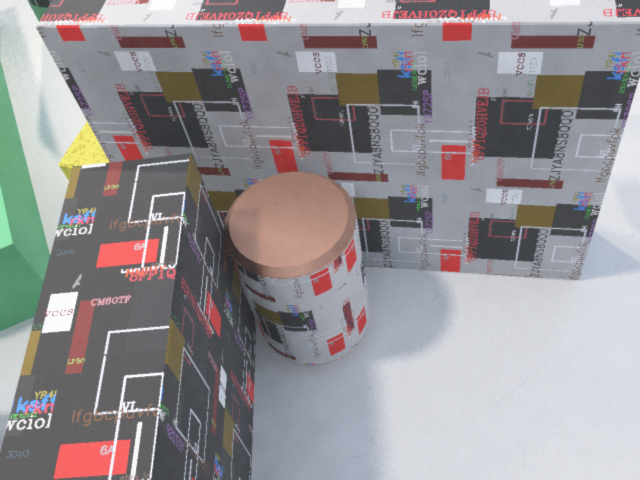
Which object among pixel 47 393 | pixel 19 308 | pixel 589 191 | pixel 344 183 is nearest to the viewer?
pixel 47 393

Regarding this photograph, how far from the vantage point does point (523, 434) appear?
1.333ft

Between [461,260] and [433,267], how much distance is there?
0.02 m

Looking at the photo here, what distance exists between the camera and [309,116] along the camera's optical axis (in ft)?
1.25

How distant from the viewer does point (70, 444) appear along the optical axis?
266 mm

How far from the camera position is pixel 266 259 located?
36.8cm

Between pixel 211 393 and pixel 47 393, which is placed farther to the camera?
pixel 211 393

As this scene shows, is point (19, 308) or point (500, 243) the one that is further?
point (19, 308)

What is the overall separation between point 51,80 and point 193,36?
372mm

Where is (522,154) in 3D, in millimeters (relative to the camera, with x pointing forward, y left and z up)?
(376, -109, 46)

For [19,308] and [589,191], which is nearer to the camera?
[589,191]

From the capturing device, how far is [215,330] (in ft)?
1.19

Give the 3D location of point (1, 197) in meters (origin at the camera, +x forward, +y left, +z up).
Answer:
(0.472, 0.215, 0.029)

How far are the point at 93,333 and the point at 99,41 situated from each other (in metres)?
0.16

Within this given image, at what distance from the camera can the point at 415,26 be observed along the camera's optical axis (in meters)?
0.32

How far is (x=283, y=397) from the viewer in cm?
44.0

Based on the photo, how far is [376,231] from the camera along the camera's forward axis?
0.45 meters

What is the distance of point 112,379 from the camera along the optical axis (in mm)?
280

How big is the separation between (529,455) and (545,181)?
15.6cm

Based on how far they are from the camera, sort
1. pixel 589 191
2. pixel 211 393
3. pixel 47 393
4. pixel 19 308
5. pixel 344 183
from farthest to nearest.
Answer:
pixel 19 308, pixel 344 183, pixel 589 191, pixel 211 393, pixel 47 393

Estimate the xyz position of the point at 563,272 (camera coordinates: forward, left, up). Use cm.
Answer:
(45.6, -15.9, -2.1)

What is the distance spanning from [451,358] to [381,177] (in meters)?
0.12

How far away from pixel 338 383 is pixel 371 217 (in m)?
0.11
